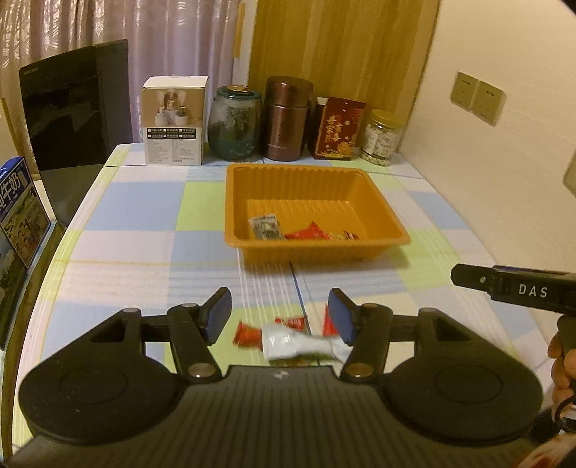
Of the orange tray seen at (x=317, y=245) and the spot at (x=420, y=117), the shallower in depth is the orange tray seen at (x=317, y=245).
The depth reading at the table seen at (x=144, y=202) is 452 millimetres.
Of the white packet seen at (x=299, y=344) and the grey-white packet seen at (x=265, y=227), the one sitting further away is the grey-white packet.
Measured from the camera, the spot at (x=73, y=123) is 577 millimetres away.
